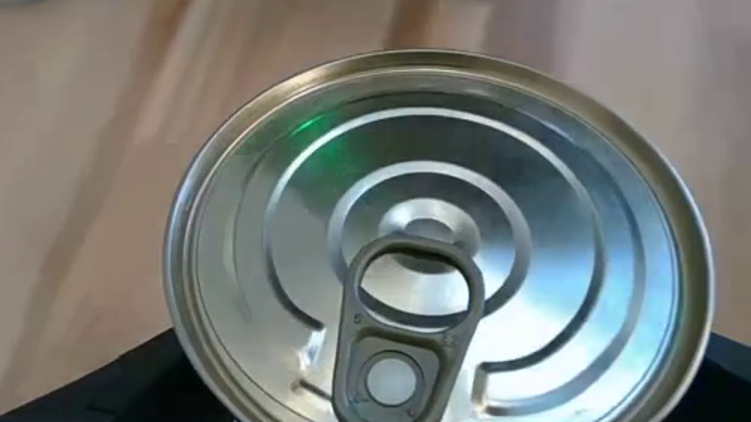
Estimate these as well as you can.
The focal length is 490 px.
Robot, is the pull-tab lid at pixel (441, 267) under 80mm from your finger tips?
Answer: yes
